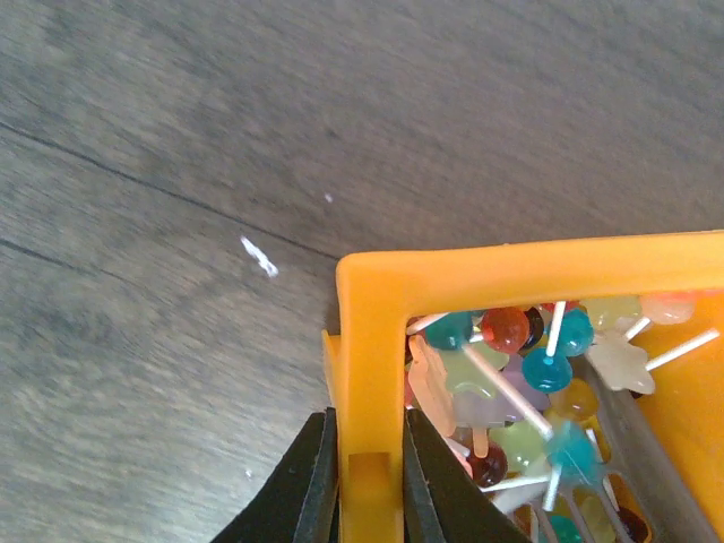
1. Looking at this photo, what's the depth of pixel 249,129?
It's roughly 5.4 inches from the lens.
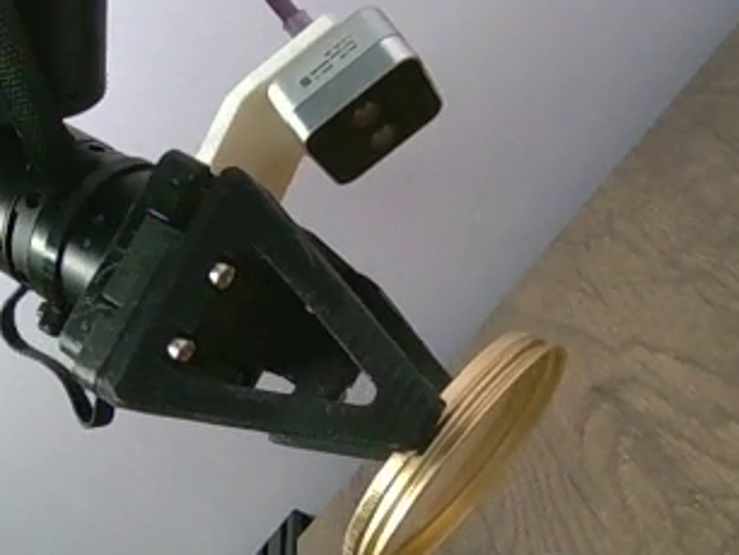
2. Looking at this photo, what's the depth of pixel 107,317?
It's roughly 9.4 inches from the lens.
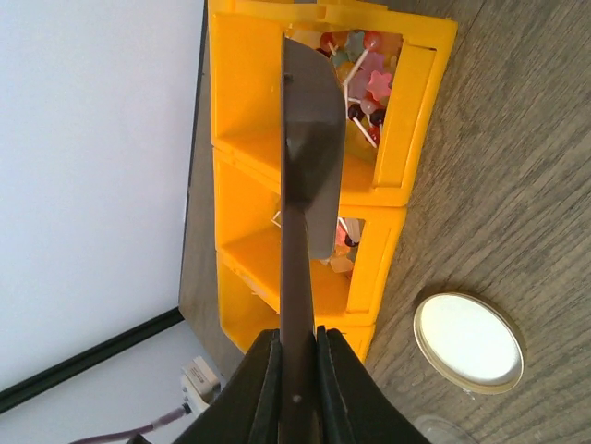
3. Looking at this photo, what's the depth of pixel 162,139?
It's roughly 20.8 inches from the lens.
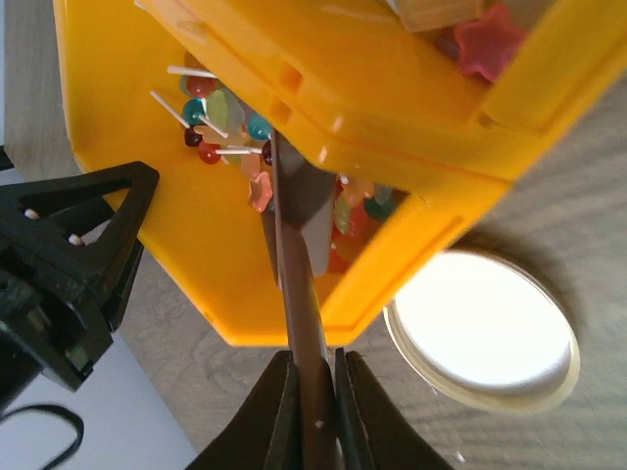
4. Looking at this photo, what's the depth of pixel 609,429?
It's roughly 6.4 inches from the lens.
